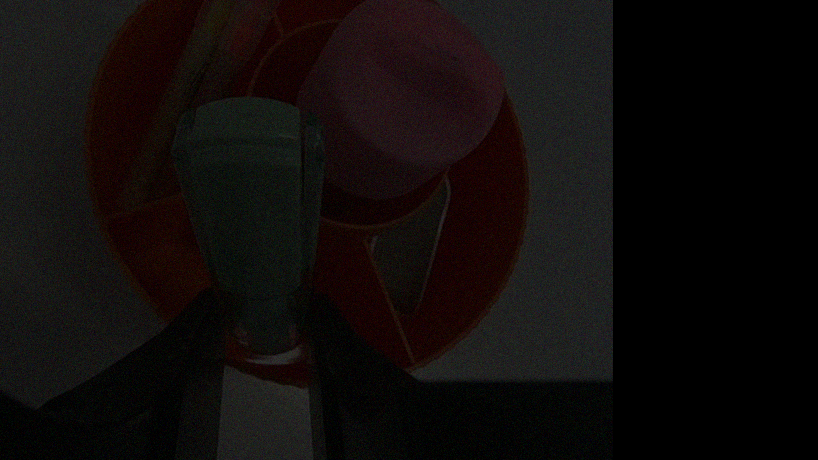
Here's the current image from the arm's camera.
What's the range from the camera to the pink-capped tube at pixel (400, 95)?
11.6 cm.
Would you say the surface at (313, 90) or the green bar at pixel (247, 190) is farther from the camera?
The surface at (313, 90).
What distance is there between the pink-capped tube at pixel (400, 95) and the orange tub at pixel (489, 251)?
9.6 cm.
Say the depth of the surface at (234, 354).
15.9 cm.
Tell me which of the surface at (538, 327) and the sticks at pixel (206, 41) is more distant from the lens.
The surface at (538, 327).
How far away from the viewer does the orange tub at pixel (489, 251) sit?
19.2 cm.
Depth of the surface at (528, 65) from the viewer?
32.2 cm.
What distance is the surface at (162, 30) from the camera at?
17.7 cm.
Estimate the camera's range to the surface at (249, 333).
14.2 cm.
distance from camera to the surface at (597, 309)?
29.6 cm.
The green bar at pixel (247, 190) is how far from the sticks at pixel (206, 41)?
10.0 cm.
